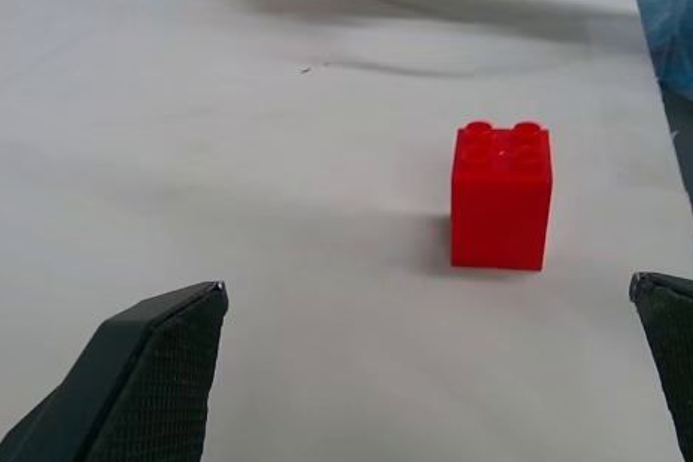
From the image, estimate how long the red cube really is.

Roughly 0.048 m

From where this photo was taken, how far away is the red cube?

Roughly 0.190 m

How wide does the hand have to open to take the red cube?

Roughly 0.032 m

